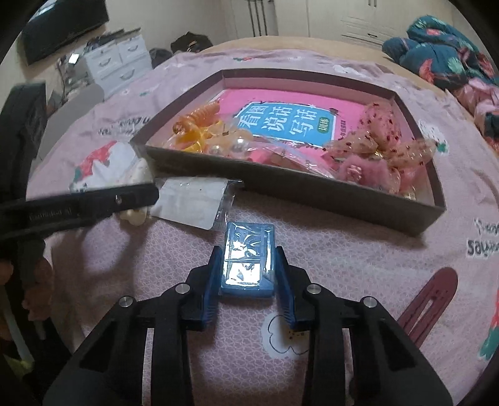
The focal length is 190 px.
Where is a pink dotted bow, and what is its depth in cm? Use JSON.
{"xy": [384, 147], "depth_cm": 13.9}
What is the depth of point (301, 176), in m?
0.117
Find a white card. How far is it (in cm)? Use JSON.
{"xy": [193, 203], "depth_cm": 14.0}
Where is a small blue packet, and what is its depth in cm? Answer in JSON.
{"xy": [248, 261], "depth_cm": 9.8}
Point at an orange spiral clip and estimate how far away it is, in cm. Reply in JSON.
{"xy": [196, 120], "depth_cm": 19.1}
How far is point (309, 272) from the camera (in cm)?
11.2
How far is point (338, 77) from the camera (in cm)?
22.0
